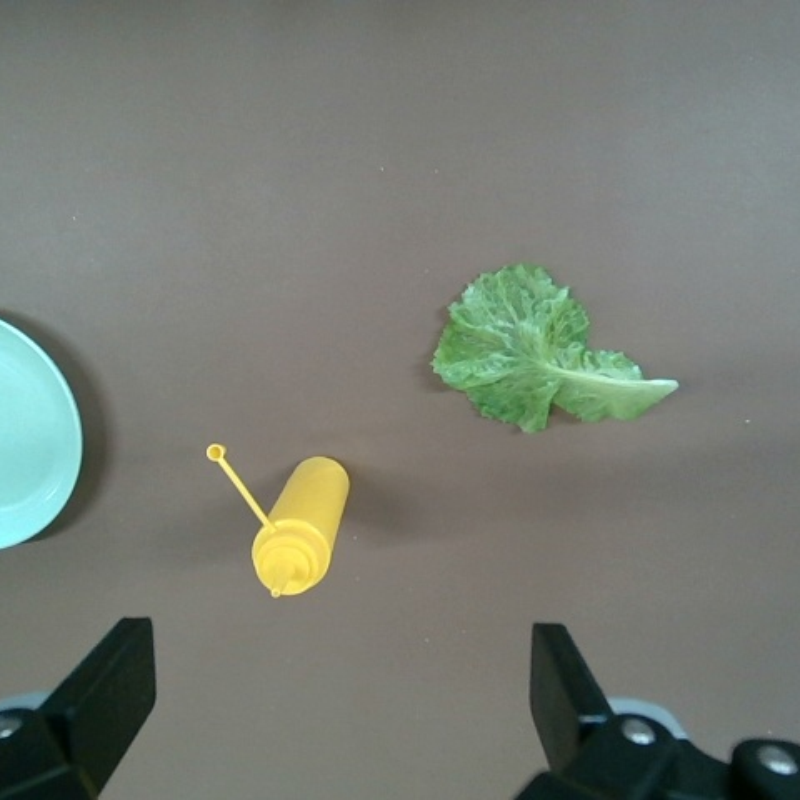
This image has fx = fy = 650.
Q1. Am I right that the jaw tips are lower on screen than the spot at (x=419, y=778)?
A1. No

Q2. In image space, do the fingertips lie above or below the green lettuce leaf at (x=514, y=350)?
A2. Below

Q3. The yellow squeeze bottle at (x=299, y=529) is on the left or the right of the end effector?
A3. Left

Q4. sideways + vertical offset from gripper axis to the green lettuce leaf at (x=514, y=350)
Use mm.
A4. 106 mm to the right / 61 mm up

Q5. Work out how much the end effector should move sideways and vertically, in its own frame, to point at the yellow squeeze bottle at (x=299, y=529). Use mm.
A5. 42 mm to the left / 41 mm down

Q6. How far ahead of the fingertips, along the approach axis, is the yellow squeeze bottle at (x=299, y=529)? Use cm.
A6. ~21.9 cm

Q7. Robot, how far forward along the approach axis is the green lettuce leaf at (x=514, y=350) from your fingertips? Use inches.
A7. ~12.9 in

